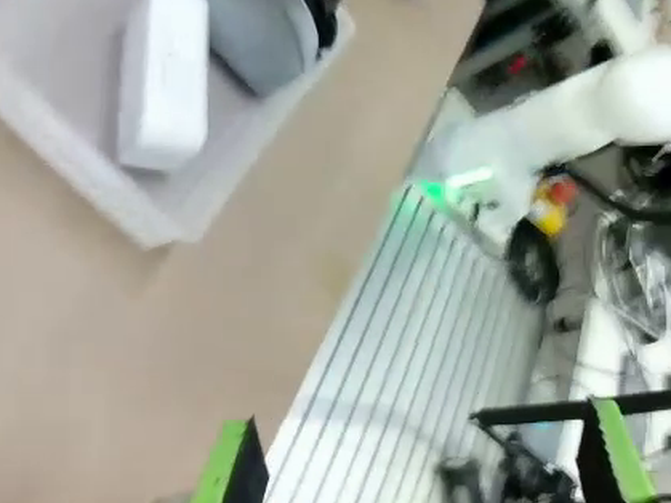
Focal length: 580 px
**Which object, the surface at (10, 306) or the surface at (253, 487), has more distance to the camera?**
The surface at (10, 306), I'd say.

**What is the distance between the camera and the surface at (404, 69), in centimetres?**
Approximately 69 centimetres.

**From where this photo was taken, how far away is the surface at (300, 160), in centimetres?**
Around 55 centimetres.

**Based on this photo, what's the distance between the surface at (10, 306) and the surface at (548, 265), in centimetres?**
Estimated: 93 centimetres.

**Who's farther from the camera here, the surface at (548, 265) or the surface at (26, 164)?**
The surface at (548, 265) is the farther one.

**What distance separates the surface at (404, 69) from the surface at (253, 487), in centimetres?**
63 centimetres

